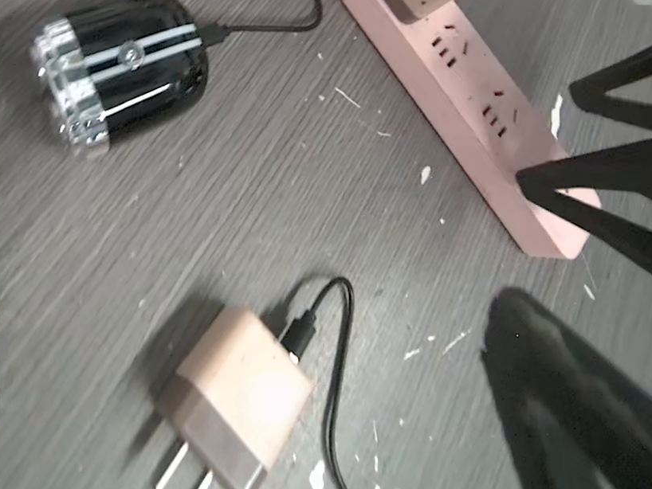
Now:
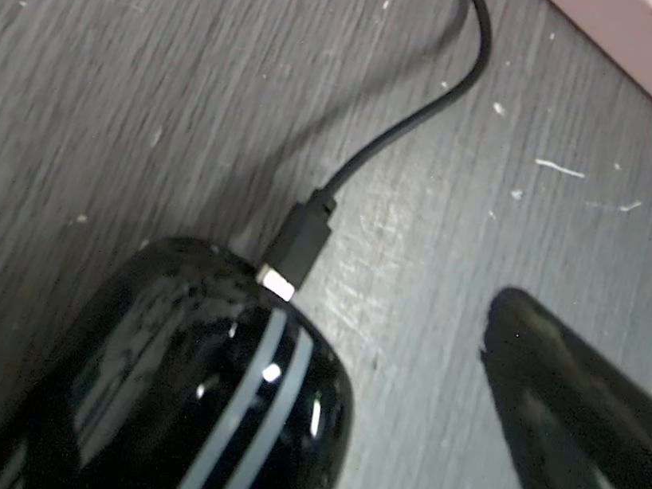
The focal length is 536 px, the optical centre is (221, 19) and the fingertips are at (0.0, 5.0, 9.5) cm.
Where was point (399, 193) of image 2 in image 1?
[260, 71]
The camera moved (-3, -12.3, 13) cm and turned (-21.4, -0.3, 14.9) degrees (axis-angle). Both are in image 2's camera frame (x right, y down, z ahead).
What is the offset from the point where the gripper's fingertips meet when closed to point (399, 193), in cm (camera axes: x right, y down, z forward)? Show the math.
In image 1: (260, 71)
Lens distortion: small
Corrected for the turn = (260, 71) rotated by (21.4, 0.3, -14.9) degrees = (250, -144)
Disparity in y = -144 − 193 = -337 px
Pixels from centre = -144 − 19 = -163 px
Depth = (focal length × move down − pixels from centre × move ahead) / disparity = (536 × (-12.3) − (-163) × 13) / (-337) = (-6592.8 − (-2119)) / (-337) = -4473.8 / (-337) = 13.3 cm
Right of the camera ≈ 4.4 cm
Down from the camera ≈ 4.1 cm
From the fingertips = (right, down, depth) − fingertips = (4.4, 4.1, 13.3) − (0.0, 5.0, 9.5) = (4.4, -0.9, 3.8) cm
Between the fingers? no
